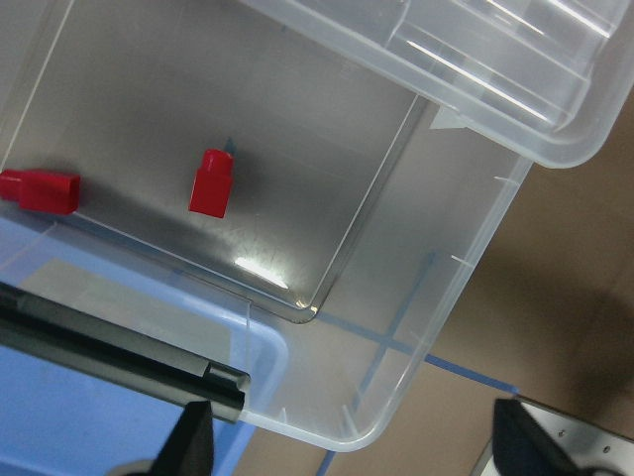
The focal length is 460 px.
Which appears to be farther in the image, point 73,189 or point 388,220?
point 388,220

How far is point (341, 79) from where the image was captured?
17.20 inches

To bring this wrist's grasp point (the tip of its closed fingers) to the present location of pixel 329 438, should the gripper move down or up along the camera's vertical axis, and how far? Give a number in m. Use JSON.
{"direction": "down", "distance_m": 0.082}

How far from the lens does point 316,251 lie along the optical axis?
468mm

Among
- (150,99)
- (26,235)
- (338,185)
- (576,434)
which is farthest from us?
(576,434)

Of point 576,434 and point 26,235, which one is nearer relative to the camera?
point 26,235

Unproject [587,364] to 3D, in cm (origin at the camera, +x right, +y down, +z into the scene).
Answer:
(33.5, 15.9, 57.3)

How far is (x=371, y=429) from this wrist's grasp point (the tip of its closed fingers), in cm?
18.4

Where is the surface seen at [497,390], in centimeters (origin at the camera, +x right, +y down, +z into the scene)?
(21.3, 18.4, 55.2)

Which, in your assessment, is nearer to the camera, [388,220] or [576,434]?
[388,220]

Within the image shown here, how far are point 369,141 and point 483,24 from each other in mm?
188

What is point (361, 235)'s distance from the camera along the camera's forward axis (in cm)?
47.5

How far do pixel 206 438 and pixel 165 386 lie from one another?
16.2 cm

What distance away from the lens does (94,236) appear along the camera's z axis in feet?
1.374

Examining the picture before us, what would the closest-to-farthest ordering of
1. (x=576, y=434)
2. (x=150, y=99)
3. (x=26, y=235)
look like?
(x=26, y=235)
(x=150, y=99)
(x=576, y=434)

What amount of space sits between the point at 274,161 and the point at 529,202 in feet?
0.935

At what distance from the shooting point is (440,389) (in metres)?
0.537

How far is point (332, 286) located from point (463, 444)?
0.272 metres

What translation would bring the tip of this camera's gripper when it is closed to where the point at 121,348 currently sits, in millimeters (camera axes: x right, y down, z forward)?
(-133, 9, 118)

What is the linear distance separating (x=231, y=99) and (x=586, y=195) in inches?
15.97

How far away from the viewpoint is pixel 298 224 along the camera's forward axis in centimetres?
45.8

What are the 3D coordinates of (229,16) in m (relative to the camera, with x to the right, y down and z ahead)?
(-0.081, -0.195, 0.404)

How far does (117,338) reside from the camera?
0.915 ft

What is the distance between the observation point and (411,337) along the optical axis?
33.7 cm

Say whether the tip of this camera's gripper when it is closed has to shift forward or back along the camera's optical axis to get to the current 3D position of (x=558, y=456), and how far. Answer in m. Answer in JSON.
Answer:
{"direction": "back", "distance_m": 0.050}

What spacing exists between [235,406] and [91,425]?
253 mm

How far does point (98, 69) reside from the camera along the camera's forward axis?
1.285 feet
